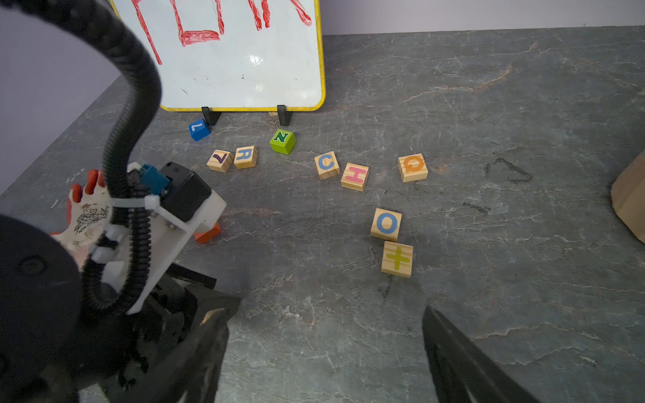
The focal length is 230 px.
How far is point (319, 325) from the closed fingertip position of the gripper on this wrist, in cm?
15.8

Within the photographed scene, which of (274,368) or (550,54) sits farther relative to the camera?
(550,54)

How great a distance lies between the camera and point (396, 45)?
44.1 centimetres

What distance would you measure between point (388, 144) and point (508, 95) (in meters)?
0.19

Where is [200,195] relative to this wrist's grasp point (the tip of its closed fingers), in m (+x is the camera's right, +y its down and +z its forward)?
(-0.086, -0.051, 0.062)

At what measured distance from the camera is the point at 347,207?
294 mm

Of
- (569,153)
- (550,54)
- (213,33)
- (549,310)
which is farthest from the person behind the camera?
(550,54)

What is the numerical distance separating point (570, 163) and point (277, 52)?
15.75 inches

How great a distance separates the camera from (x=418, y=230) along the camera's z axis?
264 millimetres

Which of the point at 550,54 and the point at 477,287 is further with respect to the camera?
the point at 550,54

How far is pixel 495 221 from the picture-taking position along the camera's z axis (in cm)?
25.4

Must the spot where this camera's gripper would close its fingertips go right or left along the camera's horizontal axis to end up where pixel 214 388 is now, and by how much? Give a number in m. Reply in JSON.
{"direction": "left", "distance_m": 0.043}

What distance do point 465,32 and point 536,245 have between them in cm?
38.7

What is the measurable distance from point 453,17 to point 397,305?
48.4cm

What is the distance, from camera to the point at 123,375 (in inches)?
5.31

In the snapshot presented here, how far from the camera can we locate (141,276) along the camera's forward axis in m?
0.13

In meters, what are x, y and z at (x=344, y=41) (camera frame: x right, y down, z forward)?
(0.044, -0.304, 0.478)

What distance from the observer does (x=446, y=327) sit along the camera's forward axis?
7.8 centimetres

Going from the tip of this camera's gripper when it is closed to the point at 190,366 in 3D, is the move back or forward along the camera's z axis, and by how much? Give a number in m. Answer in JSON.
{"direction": "back", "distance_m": 0.021}

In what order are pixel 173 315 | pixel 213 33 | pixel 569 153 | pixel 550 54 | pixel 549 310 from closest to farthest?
pixel 173 315 → pixel 549 310 → pixel 569 153 → pixel 213 33 → pixel 550 54

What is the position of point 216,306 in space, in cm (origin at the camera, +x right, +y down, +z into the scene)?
(-9.2, 8.7, 19.3)

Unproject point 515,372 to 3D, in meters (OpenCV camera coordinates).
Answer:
(0.163, 0.140, 0.192)

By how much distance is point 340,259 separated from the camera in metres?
0.26

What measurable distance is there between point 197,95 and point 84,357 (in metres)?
0.39

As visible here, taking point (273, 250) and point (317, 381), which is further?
point (273, 250)

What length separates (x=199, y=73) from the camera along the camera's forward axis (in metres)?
0.38

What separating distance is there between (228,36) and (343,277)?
1.164ft
